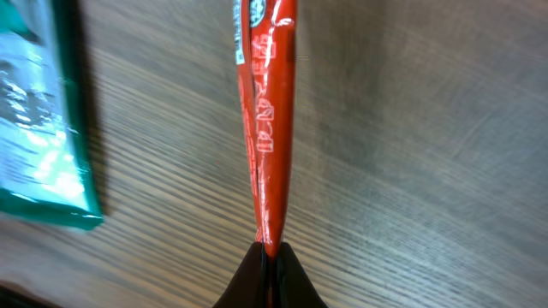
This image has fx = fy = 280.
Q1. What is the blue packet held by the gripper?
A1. The held packet is red, not blue.

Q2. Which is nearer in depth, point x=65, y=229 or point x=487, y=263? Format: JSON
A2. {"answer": "point x=487, y=263"}

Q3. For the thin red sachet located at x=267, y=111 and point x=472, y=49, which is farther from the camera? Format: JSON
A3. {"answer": "point x=472, y=49"}

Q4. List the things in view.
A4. Red packet, black gripper tips, green-edged clear item, wooden surface.

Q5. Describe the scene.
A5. A black gripper at the bottom holds a narrow red packet with pale lettering above a brown wood-grain surface. At the left edge is a blurry, shiny item with a clear or whitish middle and green edges.

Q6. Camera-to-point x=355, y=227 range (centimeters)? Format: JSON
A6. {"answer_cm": 15.5}

